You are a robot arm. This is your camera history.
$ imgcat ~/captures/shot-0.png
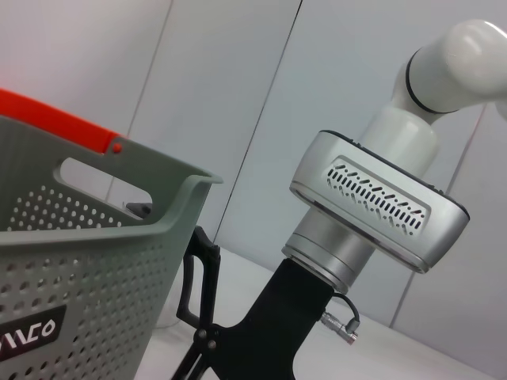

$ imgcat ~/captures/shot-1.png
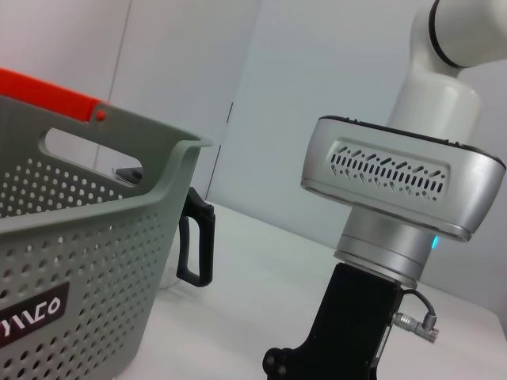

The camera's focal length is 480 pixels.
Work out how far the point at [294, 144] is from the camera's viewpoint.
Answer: 0.915 m
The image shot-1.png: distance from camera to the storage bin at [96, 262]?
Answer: 0.277 m
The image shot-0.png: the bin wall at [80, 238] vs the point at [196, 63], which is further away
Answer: the point at [196, 63]
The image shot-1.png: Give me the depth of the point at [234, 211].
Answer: 0.960 m
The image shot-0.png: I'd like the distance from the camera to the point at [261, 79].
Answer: 0.956 m
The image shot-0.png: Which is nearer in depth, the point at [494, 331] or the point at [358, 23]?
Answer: the point at [494, 331]
